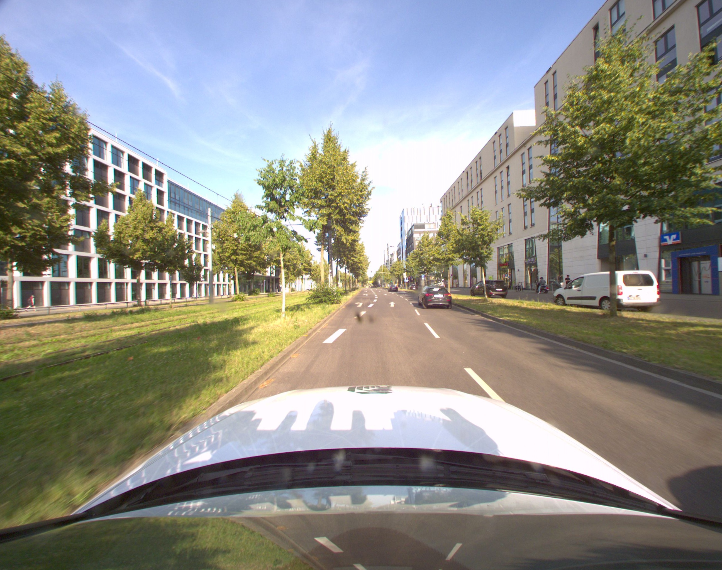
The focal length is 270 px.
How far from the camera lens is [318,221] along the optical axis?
9.47m

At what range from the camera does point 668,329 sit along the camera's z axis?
23.4 ft

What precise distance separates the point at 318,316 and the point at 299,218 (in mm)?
4181

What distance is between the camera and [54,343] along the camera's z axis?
26.4 ft

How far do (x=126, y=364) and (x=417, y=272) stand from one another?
155ft

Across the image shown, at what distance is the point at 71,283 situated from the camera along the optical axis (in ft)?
113

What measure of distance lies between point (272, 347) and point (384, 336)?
3.44 meters

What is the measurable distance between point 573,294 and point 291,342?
46.3 ft

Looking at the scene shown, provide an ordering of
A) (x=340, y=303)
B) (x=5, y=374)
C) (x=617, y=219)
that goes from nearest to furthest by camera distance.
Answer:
(x=5, y=374), (x=617, y=219), (x=340, y=303)

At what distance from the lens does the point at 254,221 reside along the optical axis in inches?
360

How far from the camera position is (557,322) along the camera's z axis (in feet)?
30.9

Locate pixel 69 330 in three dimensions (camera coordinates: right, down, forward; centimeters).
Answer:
(-1229, 191, 1120)

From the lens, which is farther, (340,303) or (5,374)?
(340,303)

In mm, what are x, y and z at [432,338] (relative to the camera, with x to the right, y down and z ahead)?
(1900, 1556, 7700)

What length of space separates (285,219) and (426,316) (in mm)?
7757

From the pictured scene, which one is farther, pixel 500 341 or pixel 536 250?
pixel 536 250

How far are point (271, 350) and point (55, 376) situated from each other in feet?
11.8

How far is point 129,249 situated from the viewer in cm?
2767

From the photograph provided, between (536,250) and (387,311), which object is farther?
(536,250)

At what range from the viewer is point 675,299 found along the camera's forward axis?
15.7m

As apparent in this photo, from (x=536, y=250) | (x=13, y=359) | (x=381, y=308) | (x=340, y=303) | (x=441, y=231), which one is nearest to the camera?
(x=13, y=359)

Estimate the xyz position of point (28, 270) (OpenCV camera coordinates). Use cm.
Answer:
(-2511, -98, 2011)

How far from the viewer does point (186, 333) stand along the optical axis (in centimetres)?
874
